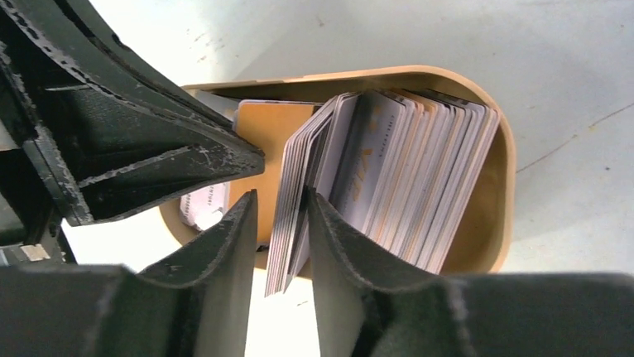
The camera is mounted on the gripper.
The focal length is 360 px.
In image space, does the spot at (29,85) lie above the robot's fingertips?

yes

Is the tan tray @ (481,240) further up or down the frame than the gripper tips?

down

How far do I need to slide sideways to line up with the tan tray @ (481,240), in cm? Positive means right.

7.8

